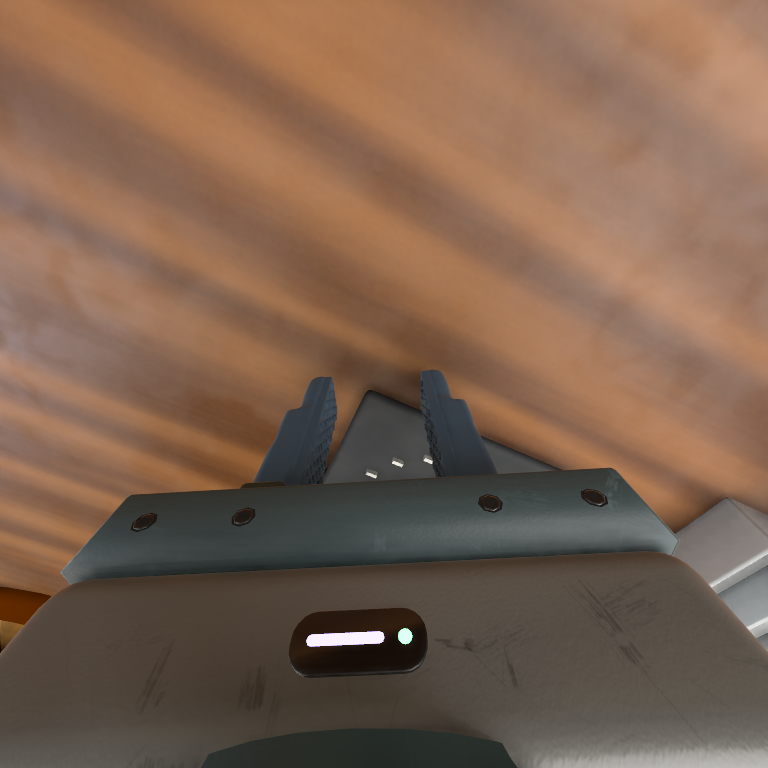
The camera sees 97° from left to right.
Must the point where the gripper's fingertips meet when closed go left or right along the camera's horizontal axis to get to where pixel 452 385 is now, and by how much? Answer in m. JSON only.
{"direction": "right", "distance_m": 0.038}

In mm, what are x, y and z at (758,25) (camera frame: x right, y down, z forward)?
(117, -112, 106)

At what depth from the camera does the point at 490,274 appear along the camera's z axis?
0.15 m

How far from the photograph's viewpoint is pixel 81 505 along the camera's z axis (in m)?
0.24

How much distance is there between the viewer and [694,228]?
0.13 meters

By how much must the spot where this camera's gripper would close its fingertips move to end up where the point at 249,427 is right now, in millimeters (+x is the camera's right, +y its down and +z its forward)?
(-75, 22, 33)

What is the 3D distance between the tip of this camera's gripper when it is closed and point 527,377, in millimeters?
75

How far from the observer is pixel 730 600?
22.5 cm

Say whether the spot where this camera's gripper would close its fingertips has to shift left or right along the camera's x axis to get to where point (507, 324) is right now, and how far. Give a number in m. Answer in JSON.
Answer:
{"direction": "right", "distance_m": 0.060}

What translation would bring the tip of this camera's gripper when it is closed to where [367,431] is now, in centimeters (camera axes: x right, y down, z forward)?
(-0.6, 2.2, 1.9)

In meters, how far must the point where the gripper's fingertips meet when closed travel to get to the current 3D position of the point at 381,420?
0.02

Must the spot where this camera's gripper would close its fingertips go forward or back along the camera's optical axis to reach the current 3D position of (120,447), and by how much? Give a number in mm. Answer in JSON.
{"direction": "forward", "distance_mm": 47}

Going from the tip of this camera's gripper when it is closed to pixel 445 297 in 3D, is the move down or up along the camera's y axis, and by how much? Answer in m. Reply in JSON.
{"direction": "up", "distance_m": 0.043}

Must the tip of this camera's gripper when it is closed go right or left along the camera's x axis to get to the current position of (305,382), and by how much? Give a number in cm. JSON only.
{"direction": "left", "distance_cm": 3.9}

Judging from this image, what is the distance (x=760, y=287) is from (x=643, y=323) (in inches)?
1.74

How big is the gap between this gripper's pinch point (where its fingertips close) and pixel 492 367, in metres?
0.06

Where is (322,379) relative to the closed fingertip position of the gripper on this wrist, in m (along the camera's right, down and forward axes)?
(-0.025, -0.006, -0.008)

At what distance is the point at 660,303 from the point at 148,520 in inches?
7.73

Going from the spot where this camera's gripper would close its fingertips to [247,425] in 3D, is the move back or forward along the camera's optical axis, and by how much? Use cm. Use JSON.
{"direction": "forward", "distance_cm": 3.2}

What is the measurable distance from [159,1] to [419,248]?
0.12 m
